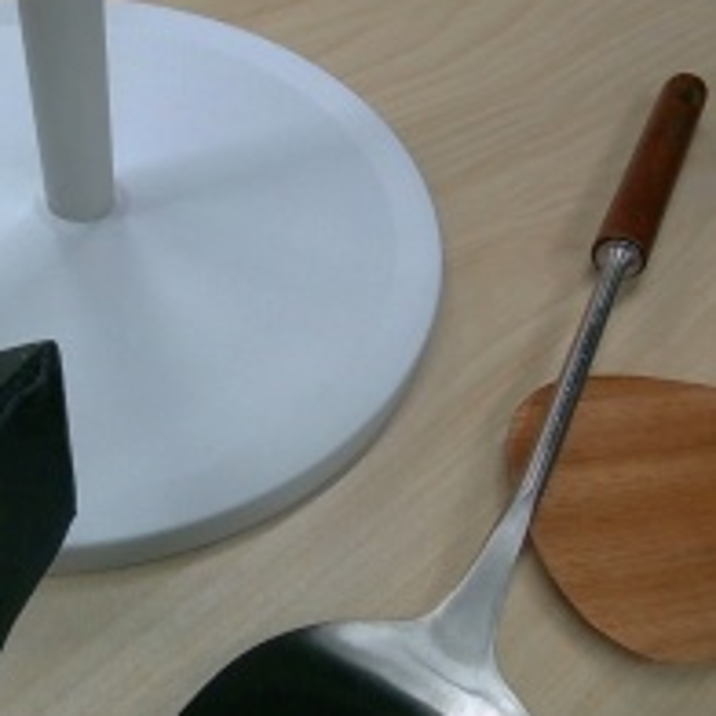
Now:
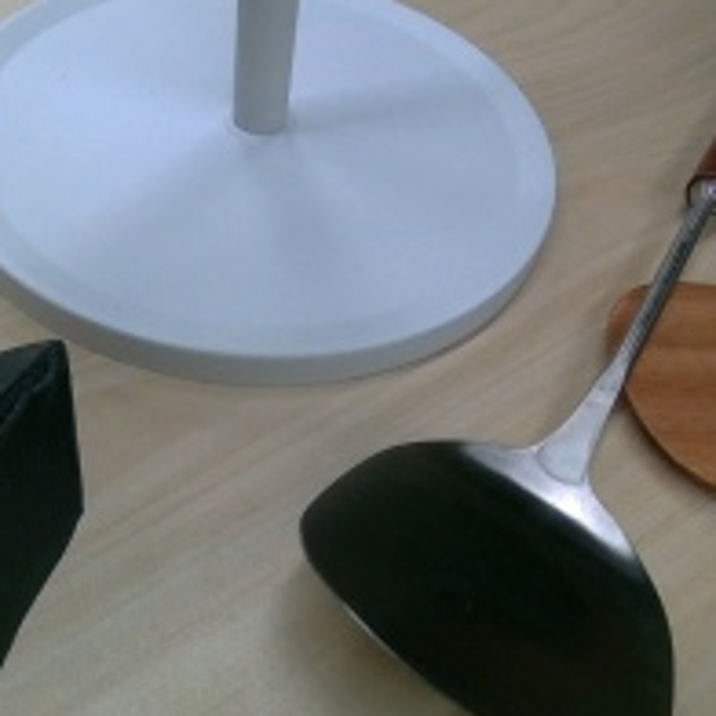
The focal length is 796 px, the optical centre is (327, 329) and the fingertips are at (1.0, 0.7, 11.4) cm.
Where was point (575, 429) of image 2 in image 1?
[477, 580]
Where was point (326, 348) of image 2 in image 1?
[160, 520]
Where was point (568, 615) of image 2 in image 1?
out of view
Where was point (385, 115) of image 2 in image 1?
[237, 182]
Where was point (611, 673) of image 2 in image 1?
out of view
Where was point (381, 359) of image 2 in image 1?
[233, 521]
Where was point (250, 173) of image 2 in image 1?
[67, 275]
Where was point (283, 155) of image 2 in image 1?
[109, 246]
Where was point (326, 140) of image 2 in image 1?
[165, 222]
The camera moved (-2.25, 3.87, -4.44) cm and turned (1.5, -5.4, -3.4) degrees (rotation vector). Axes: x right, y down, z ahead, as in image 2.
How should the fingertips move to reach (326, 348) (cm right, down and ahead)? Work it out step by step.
In image 1: (160, 520)
Lens distortion: small
Without the rotation = (160, 520) rotated by (-1.5, 5.4, 3.4) degrees = (225, 531)
Shift in y = 531 - 348 = 183 px
Pixels from centre = 531 - 329 = 202 px
Depth = (focal length * move down - pixels from centre * move ahead) / shift = (796 * 3.87 - 202 * (-4.44)) / 183 = (3080.52 - (-896.88)) / 183 = 3977.4 / 183 = 21.7 cm
Right of the camera = (x - centre x) * depth / focal length = (326 - 327) * 21.7 / 796 = 0.0 cm
Down from the camera = (y - centre y) * depth / focal length = (348 - 329) * 21.7 / 796 = 0.5 cm
Offset = (right, down, depth) - fingertips = (0.0, 0.5, 21.7) - (1.0, 0.7, 11.4) = (-1.0, -0.2, 10.3) cm
If I closed now, would that point be between the fingertips? no
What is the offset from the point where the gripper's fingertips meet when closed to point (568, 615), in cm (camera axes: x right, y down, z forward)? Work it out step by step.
In image 1: out of view, so can't triangulate
Depth ≈ 14.8 cm
Right of the camera = (x - centre x) * depth / focal length = (568 - 327) * 14.8 / 796 = 4.5 cm
Down from the camera = (y - centre y) * depth / focal length = (615 - 329) * 14.8 / 796 = 5.3 cm
Offset = (right, down, depth) - fingertips = (4.5, 5.3, 14.8) - (1.0, 0.7, 11.4) = (3.5, 4.6, 3.4) cm
If I closed now, would that point be between the fingertips? no
